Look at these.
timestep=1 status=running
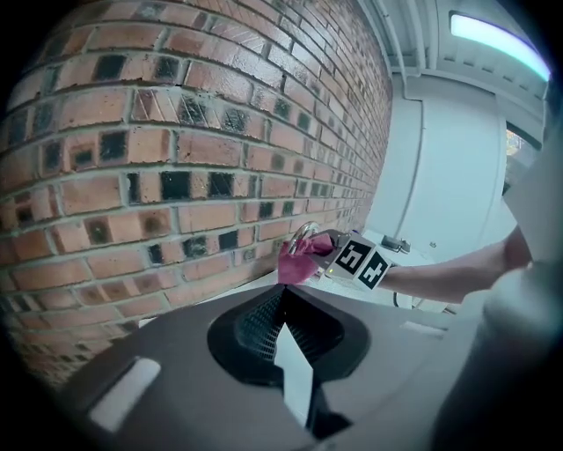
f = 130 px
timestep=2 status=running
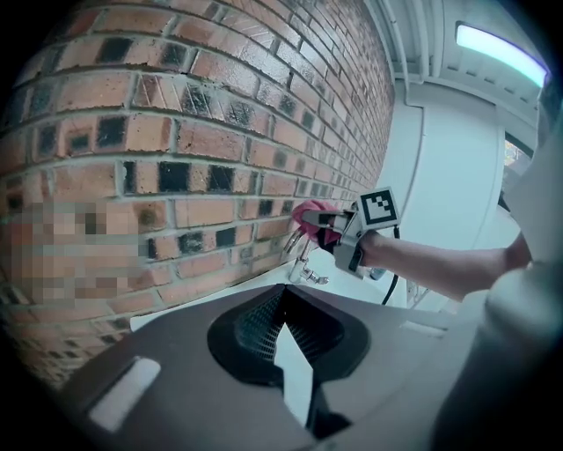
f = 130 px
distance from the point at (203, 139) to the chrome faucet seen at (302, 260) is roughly 411 millimetres
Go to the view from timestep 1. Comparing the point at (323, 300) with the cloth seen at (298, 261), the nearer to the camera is the point at (323, 300).
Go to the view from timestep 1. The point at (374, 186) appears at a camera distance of 1095 millimetres.
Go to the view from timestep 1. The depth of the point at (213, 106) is 156 millimetres.
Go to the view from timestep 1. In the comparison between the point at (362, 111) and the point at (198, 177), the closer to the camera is the point at (198, 177).
